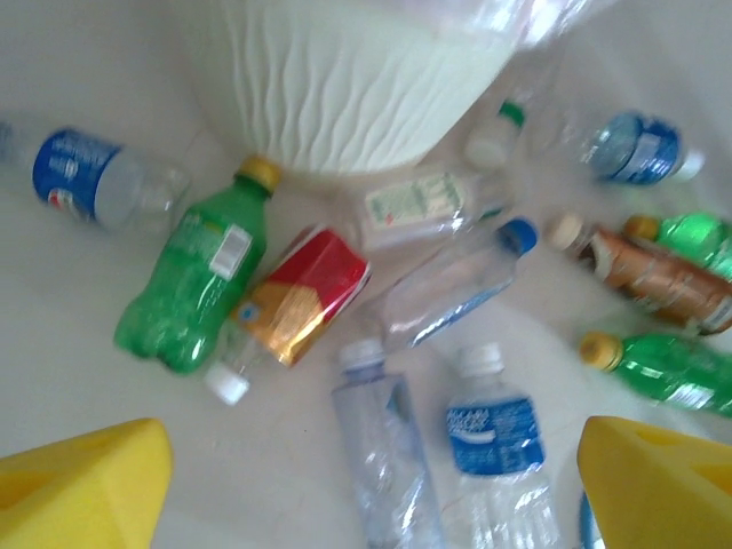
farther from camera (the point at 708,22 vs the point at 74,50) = The point at 708,22.
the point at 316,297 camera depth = 0.30 m.
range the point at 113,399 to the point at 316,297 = 0.16 m.
